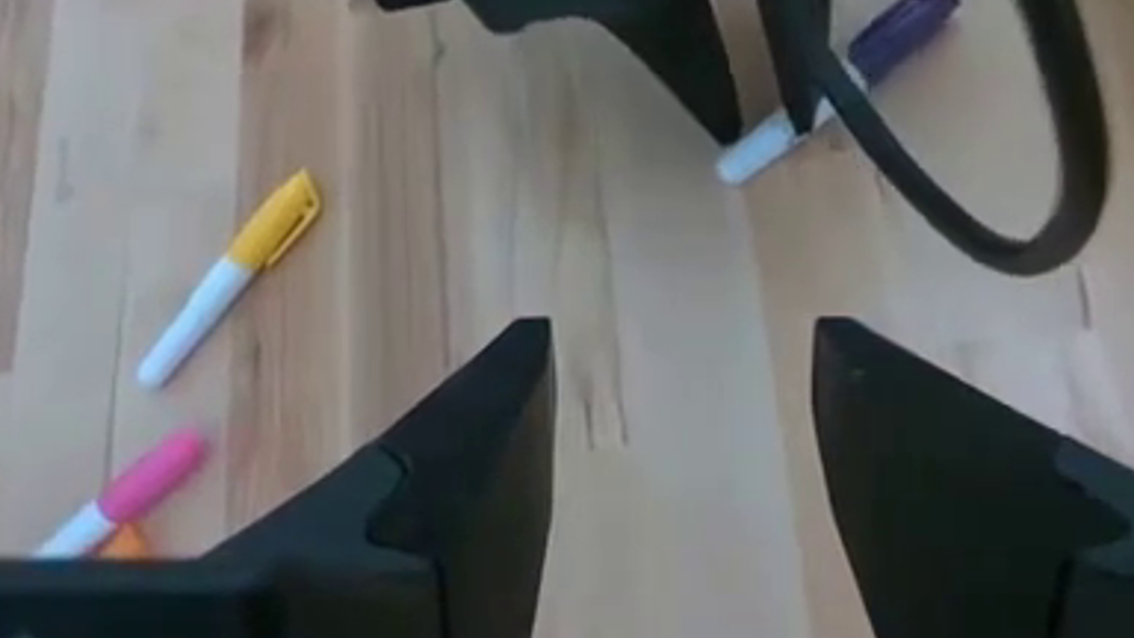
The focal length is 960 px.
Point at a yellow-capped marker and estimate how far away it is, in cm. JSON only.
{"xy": [282, 220], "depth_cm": 32.0}
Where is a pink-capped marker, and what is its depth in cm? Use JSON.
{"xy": [157, 474], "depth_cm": 29.9}
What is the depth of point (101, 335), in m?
0.333
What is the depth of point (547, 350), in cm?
9.8
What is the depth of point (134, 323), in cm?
33.2
